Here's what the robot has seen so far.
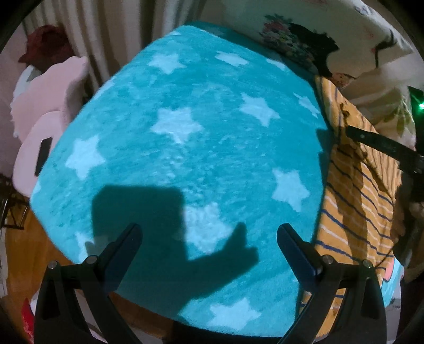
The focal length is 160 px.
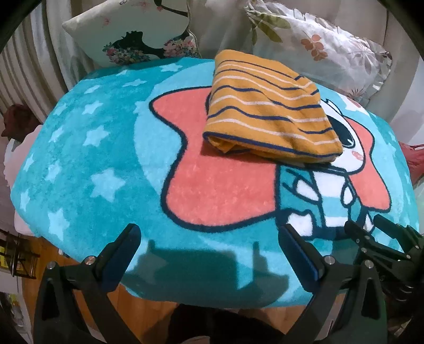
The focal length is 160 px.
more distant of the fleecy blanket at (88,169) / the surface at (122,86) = surface at (122,86)
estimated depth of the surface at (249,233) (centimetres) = 16.6
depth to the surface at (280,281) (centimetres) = 14.0
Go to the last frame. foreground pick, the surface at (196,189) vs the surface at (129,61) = surface at (196,189)
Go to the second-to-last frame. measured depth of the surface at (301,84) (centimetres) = 24.7
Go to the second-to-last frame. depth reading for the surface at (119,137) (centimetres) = 15.8
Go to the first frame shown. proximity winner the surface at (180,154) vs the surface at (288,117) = surface at (180,154)
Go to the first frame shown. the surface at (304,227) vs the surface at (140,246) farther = surface at (304,227)
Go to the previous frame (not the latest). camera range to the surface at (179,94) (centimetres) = 18.4
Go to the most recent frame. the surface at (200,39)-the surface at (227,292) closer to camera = surface at (227,292)
